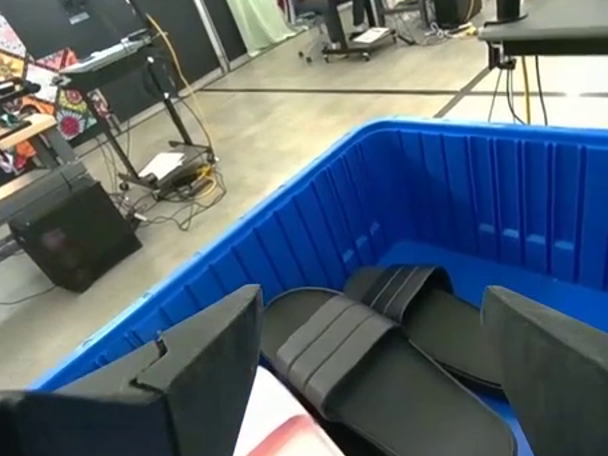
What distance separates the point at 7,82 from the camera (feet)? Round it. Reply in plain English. Somewhere near 9 feet.
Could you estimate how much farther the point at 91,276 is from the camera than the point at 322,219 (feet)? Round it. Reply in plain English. Depth difference is 7 feet.
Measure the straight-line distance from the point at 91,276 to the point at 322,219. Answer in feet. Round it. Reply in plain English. Somewhere around 8 feet.
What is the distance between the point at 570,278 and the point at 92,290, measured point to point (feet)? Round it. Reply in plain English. Roughly 9 feet in a straight line.
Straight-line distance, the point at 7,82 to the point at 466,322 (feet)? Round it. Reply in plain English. Best guess: 10 feet.
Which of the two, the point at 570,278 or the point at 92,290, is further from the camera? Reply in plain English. The point at 92,290 is farther.
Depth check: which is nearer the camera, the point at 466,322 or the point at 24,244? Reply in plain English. The point at 466,322 is closer to the camera.
